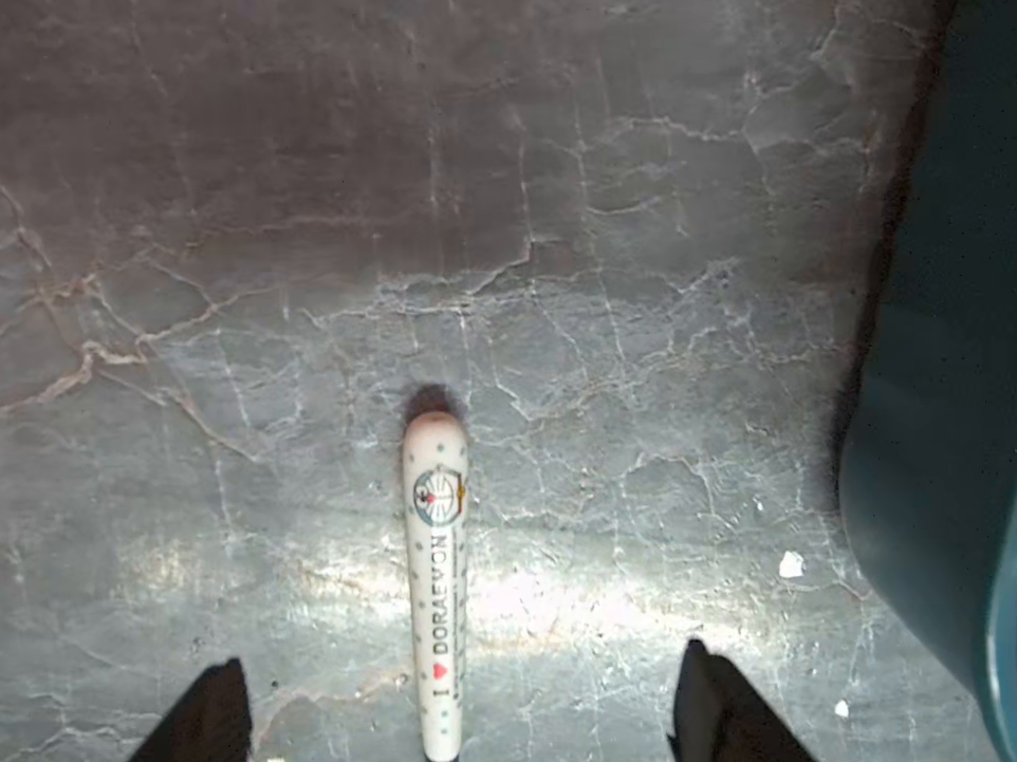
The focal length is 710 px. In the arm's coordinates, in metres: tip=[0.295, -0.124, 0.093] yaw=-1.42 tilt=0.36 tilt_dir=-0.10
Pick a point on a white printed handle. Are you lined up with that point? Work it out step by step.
White printed handle: at (436, 440)
Where the gripper would land: (438, 487)
Error right in the picture ≈ 0.000 m
Error up in the picture ≈ 0.010 m
Picture right, in the arm's axes = (cos(yaw), sin(yaw)) = (cos(-1.42), sin(-1.42)) = (0.150, -0.989)
Picture up, in the arm's axes = (-sin(yaw), cos(yaw)) = (0.989, 0.150)
Move = error right × picture right + error up × picture up = 0.000 × (0.150, -0.989) + 0.010 × (0.989, 0.150) = (0.010, 0.002) m
Target = tip + move = (0.295, -0.124) + (0.010, 0.002) = (0.305, -0.122) m
Length of the move = √(0.010² + 0.002²) = 0.010 m
Lined up (within 0.02 m)? 0.010 < 0.02, so yes
